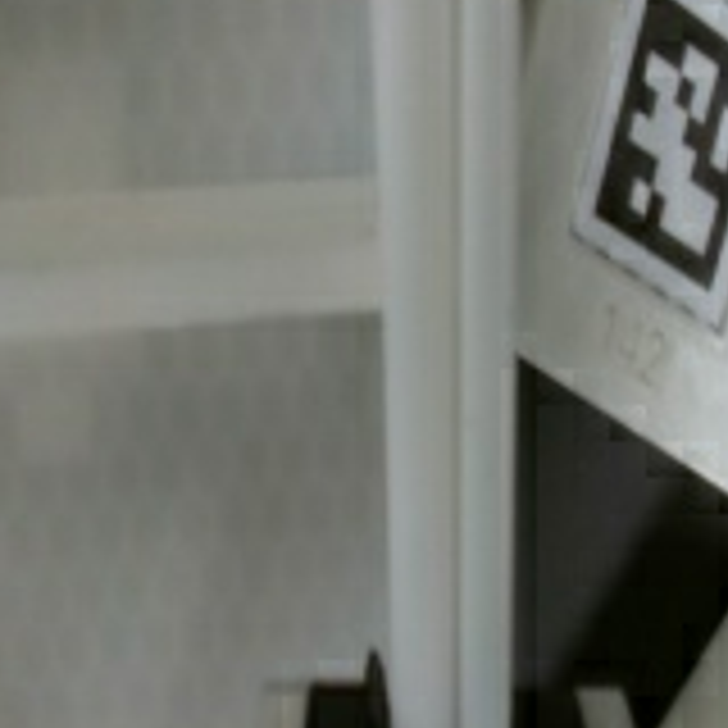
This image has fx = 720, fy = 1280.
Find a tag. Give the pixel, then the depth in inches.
<680, 143>, 4 inches

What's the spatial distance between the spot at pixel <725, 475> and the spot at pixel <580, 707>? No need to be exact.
3 inches

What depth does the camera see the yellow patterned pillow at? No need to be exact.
This image doesn't seem to have a yellow patterned pillow in it.

